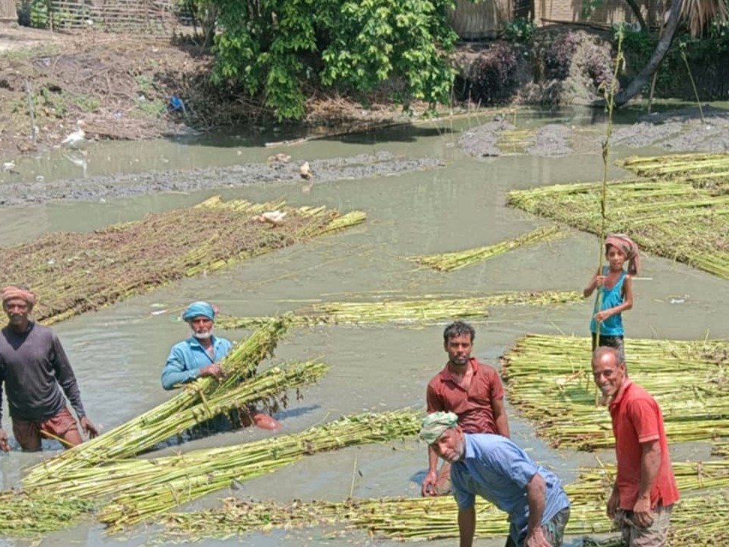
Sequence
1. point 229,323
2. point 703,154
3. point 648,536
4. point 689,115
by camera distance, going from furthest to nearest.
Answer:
point 689,115
point 703,154
point 229,323
point 648,536

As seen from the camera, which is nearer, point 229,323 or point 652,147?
point 229,323

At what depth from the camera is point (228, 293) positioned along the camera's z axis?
10.8 m

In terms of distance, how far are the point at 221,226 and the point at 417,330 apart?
439cm

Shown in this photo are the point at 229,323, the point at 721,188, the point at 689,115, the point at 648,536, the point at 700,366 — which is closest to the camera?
the point at 648,536

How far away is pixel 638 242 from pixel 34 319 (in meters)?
7.07

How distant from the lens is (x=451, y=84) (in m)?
20.4

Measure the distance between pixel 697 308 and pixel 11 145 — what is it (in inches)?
580

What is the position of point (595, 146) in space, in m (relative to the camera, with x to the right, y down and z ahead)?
(4.40, -2.42, 18.34)

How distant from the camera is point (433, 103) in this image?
2005 cm

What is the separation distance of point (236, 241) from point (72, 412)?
4554 millimetres

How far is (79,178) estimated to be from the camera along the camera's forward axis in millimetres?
17285

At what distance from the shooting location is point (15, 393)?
671 cm

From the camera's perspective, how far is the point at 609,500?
4.71 metres

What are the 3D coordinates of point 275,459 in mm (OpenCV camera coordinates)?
(-603, 1262, 6524)

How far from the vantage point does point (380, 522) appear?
5582 millimetres

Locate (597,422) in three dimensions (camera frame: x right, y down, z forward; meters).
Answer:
(1.62, 1.04, 6.69)

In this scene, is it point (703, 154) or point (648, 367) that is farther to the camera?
point (703, 154)

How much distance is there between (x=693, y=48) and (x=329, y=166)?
1246cm

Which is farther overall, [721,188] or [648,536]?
[721,188]

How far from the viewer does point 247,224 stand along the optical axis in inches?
509

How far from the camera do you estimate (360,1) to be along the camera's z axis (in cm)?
1850

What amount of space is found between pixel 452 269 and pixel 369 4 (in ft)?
27.8
